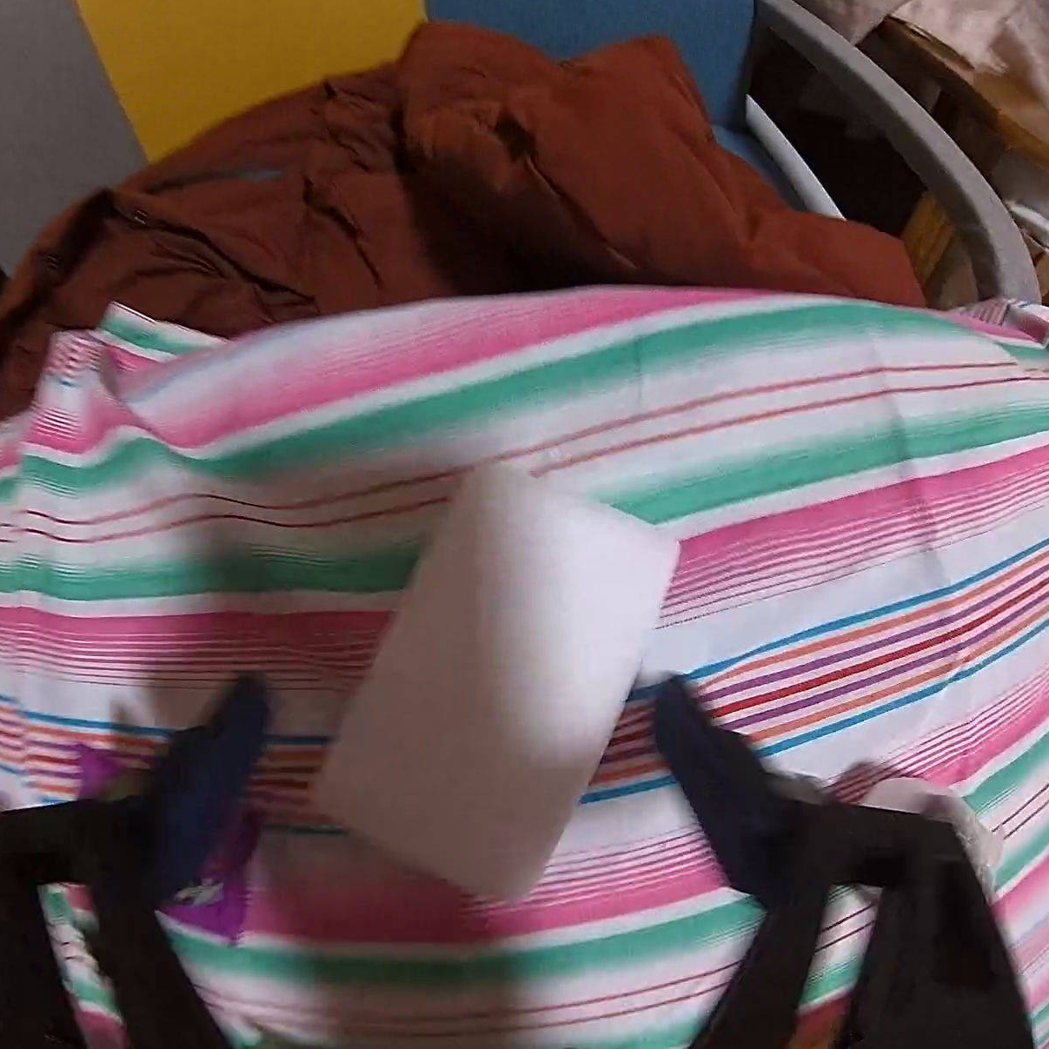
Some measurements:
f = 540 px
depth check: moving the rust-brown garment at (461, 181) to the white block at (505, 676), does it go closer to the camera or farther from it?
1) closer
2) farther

1

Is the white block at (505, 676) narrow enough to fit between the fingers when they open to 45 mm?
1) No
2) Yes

1

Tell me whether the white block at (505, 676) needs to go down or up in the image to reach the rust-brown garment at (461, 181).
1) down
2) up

2

